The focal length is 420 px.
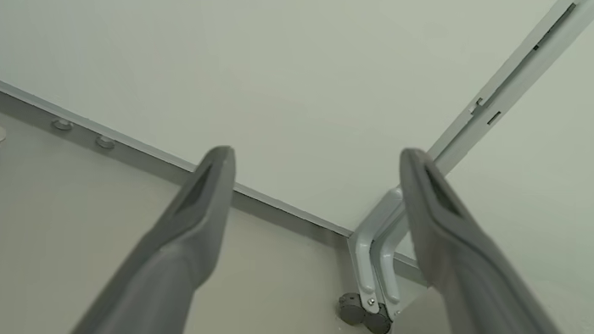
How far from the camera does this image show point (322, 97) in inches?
30.99

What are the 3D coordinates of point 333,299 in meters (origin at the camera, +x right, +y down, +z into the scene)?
(0.081, 0.282, 0.904)

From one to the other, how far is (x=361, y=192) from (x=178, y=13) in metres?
0.525

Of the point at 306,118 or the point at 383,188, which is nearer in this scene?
the point at 306,118

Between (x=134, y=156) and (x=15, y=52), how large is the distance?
0.969ft

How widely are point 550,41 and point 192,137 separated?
70.8 cm

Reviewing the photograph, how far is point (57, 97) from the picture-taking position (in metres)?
0.749

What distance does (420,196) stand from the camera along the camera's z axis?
9.2cm

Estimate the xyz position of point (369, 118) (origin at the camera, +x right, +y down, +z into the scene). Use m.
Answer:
(0.146, -0.098, 0.819)

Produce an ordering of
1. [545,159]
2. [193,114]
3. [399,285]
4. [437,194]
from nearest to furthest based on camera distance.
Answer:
[437,194], [193,114], [545,159], [399,285]

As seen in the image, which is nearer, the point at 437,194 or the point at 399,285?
the point at 437,194

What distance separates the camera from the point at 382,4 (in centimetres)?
69.2

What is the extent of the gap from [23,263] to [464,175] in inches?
32.84

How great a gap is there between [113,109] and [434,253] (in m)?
0.788

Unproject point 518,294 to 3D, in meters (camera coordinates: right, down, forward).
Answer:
(0.036, 0.021, 0.068)

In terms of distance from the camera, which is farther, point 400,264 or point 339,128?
point 400,264

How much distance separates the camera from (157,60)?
0.722 m

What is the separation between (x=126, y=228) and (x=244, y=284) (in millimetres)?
239

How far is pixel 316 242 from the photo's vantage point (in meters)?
1.023

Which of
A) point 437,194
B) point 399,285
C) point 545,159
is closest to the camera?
point 437,194

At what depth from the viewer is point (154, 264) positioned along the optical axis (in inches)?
2.96

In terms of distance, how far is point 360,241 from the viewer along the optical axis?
96.9cm

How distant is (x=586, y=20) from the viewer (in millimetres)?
729
